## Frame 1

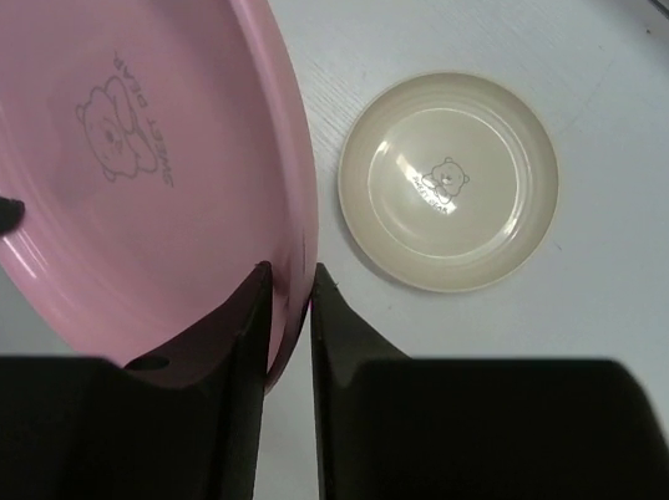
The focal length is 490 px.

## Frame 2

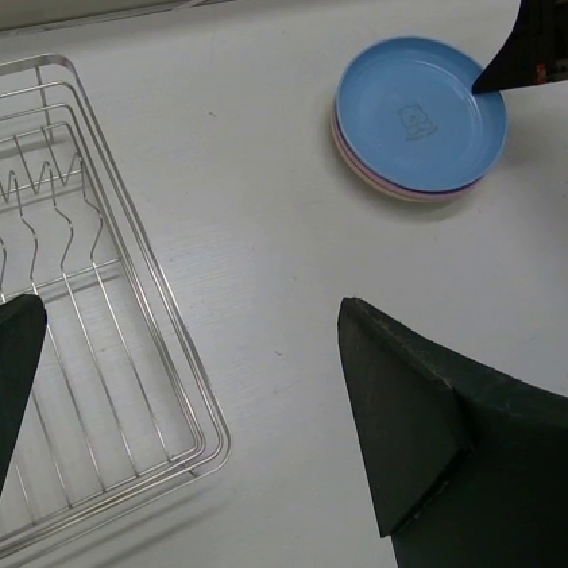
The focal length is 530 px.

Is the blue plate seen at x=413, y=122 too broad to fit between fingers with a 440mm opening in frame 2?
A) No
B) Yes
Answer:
A
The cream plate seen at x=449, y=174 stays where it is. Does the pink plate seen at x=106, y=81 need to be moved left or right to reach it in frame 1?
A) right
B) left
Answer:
A
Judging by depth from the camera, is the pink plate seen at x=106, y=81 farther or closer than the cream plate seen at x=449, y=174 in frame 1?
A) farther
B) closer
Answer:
B
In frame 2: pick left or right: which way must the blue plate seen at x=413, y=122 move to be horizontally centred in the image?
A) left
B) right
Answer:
A
